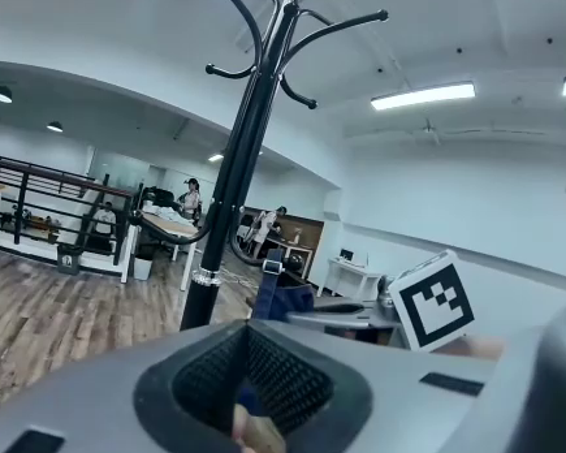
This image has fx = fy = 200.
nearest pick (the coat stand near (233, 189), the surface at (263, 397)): surface at (263, 397)
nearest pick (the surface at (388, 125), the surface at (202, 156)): surface at (388, 125)
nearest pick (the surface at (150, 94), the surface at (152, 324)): surface at (152, 324)
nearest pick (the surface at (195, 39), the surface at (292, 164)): surface at (195, 39)
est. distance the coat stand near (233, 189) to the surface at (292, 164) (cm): 305
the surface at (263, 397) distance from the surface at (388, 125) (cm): 393
